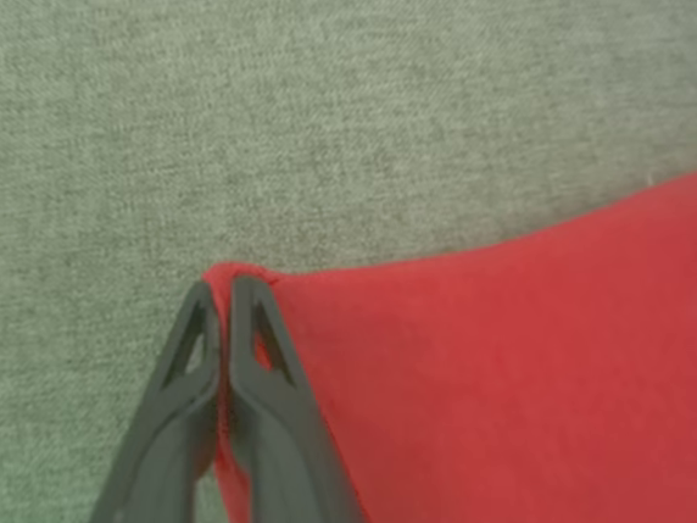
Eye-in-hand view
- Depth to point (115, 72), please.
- 11.5 centimetres.
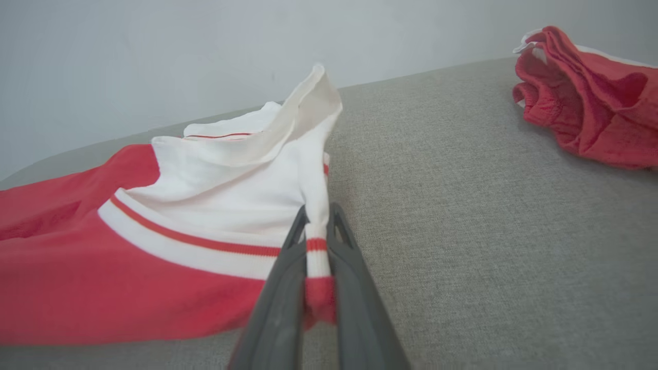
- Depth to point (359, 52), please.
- 50.7 centimetres.
